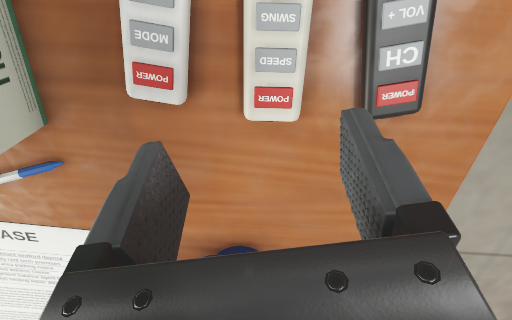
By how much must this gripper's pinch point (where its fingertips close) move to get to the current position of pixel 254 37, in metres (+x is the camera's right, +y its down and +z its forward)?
(-0.001, -0.091, 0.080)

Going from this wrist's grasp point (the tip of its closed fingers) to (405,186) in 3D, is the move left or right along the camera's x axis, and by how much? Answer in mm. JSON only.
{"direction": "right", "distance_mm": 42}

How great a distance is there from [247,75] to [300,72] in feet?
0.139

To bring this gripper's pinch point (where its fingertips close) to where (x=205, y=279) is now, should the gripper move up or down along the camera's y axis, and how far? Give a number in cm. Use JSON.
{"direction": "down", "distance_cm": 2.8}

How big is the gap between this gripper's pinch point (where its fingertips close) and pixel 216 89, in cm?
13.9

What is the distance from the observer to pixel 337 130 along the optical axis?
10.67 inches

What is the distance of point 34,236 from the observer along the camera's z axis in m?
0.348

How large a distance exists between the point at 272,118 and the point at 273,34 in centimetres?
6.8

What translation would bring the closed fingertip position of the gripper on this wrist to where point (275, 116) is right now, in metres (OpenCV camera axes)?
(0.017, -0.037, 0.113)

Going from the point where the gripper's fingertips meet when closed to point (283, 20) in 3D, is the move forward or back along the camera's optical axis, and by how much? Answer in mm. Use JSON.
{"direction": "forward", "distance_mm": 71}

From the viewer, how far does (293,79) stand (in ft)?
0.747

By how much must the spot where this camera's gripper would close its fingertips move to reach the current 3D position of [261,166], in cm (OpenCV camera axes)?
(0.6, 0.8, 16.2)

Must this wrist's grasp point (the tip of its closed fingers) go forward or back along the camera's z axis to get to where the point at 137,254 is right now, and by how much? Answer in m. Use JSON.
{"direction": "back", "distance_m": 0.038}

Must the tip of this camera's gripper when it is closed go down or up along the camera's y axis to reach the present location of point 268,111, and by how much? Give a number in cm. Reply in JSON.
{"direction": "up", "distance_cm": 4.1}

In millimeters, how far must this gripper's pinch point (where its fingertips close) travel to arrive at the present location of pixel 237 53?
136

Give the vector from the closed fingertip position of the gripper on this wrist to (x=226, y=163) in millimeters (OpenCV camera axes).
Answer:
(-30, 5, 160)

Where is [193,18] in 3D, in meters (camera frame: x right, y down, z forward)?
(-0.049, -0.111, 0.221)

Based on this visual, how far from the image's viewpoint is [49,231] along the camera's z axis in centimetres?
34.3

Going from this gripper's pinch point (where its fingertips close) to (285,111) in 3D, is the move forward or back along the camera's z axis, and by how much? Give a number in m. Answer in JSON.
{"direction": "forward", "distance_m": 0.111}

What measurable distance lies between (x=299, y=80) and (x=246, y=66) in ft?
0.145
